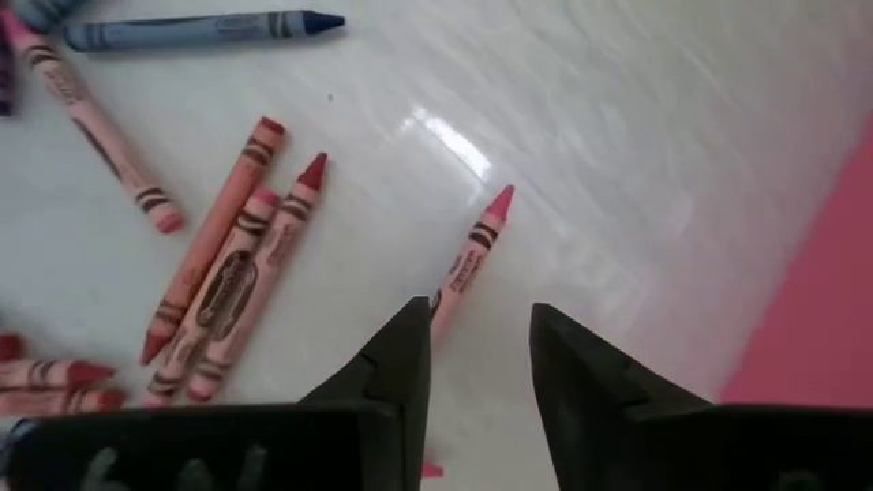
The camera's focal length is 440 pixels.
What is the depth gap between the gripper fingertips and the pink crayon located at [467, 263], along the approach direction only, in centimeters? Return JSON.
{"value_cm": 2.9}

